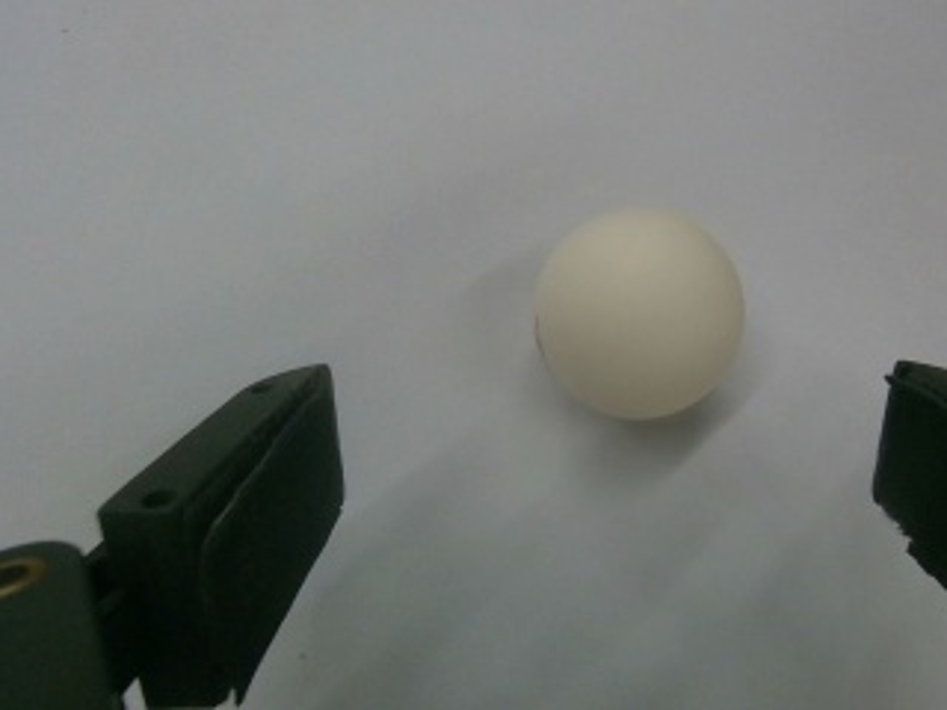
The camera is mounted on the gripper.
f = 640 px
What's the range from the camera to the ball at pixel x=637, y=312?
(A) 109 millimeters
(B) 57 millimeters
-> A
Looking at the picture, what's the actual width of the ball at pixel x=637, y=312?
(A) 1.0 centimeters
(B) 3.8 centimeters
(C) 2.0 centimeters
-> B
